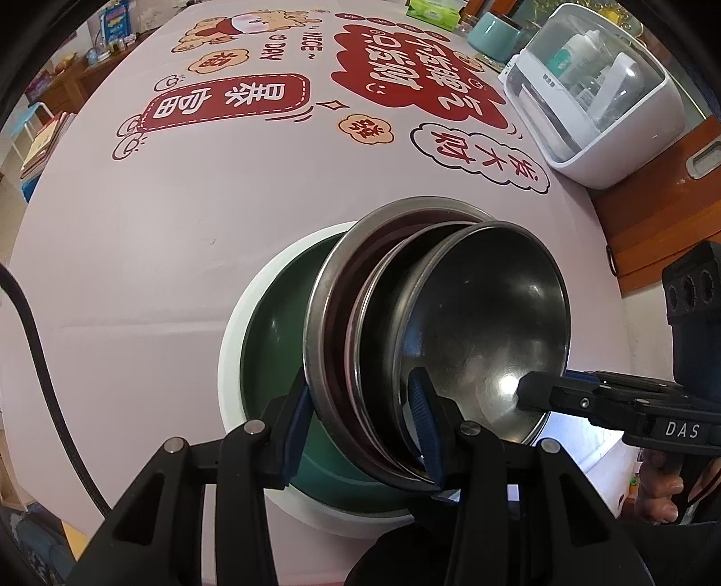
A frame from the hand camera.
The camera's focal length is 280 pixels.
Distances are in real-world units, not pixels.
Q: Pixel (423,158) is how far from pixel (520,239)?
A: about 18.3cm
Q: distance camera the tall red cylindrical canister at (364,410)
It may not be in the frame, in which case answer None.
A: None
Q: What's nearer the camera in this picture, pixel (246,211) or pixel (502,393)?
A: pixel (502,393)
Q: Find any steel bowls. Give the pixel, then the depth in centimeters. It may not be in the frame, in which case answer None.
A: (486,325), 13.8cm
